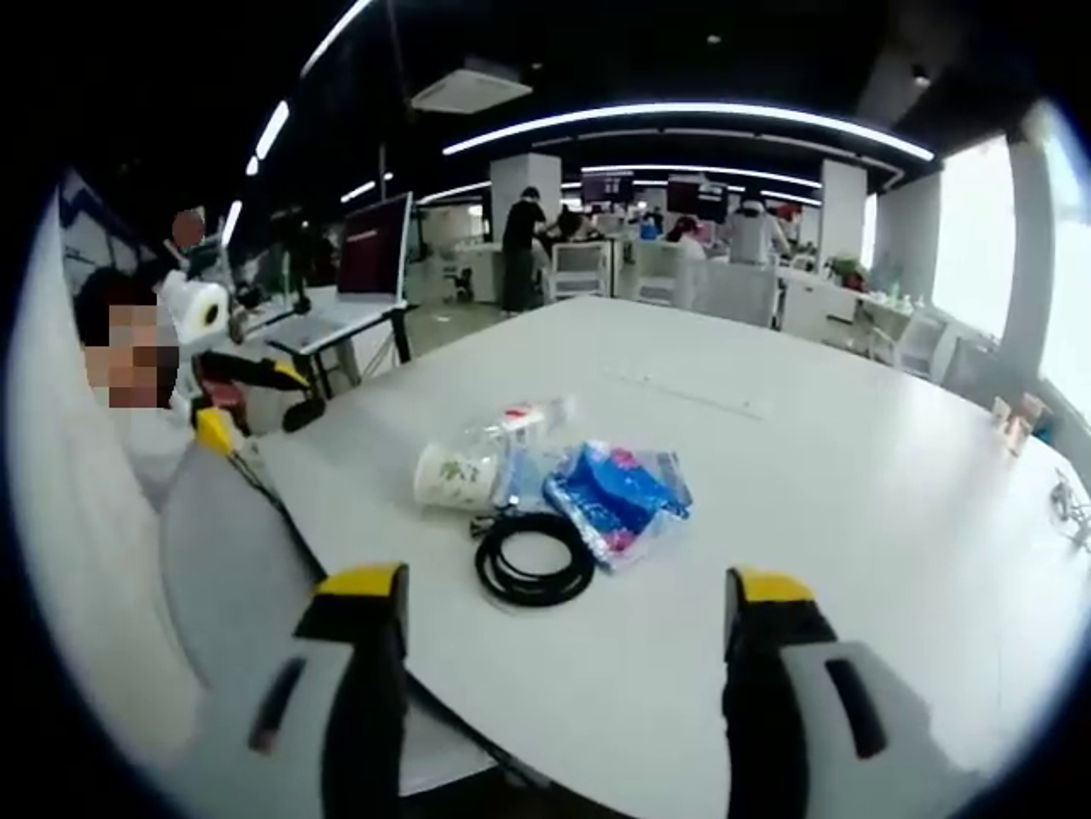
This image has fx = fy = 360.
Looking at this photo, what's the depth of the white paper cup seen at (452, 478)? -> 35.8 cm
Can the hand, opened 13 cm, get around the white paper cup seen at (452, 478)? -> yes
